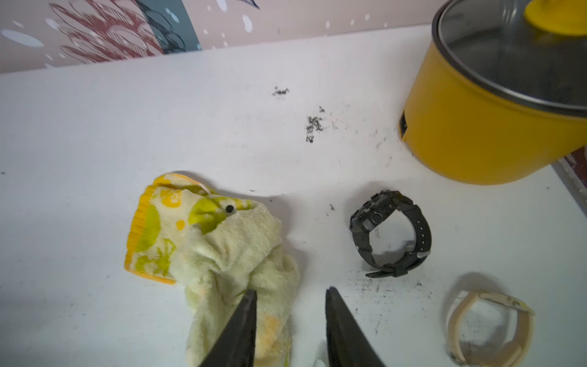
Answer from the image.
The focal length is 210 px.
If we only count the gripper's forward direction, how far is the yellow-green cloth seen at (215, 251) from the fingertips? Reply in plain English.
About 7.0 centimeters along the axis.
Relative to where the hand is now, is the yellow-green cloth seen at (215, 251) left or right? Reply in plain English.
I'm going with left.
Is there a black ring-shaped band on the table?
Yes, there is.
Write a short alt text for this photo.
A gripper reaches over a white tabletop holding a crumpled cloth, two ring-shaped bands and a yellow pot.
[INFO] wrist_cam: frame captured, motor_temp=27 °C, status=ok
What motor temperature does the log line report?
The log line reports a motor temperature of 27 °C.
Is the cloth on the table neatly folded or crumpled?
Crumpled
